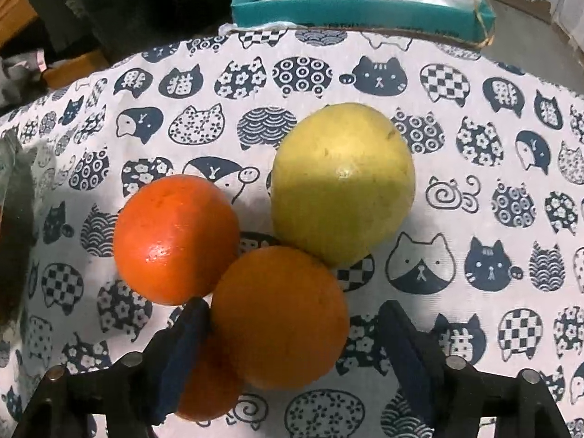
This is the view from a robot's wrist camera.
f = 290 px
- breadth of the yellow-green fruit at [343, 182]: 6.4 centimeters.
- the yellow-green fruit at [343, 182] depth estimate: 10.8 centimeters.
